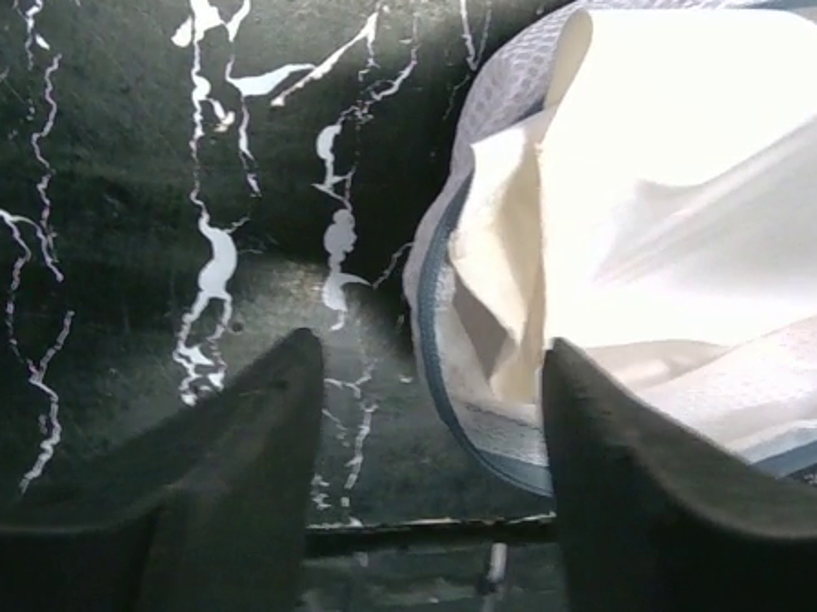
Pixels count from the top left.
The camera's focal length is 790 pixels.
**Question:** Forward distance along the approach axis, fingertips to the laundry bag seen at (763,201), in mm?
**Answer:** 38 mm

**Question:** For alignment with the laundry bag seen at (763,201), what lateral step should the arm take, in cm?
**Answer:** Right by 7.3 cm

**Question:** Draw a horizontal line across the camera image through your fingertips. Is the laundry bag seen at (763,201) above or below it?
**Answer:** Above

